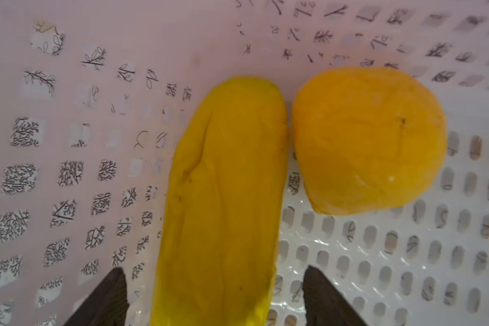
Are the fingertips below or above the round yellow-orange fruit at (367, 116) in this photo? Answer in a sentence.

The fingertips appear below the round yellow-orange fruit at (367, 116) in the photo.

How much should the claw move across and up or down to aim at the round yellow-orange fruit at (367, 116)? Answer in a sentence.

Translate 1.9 inches right and 2.0 inches up.

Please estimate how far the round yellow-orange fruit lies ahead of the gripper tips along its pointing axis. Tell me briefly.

0.6 inches ahead.

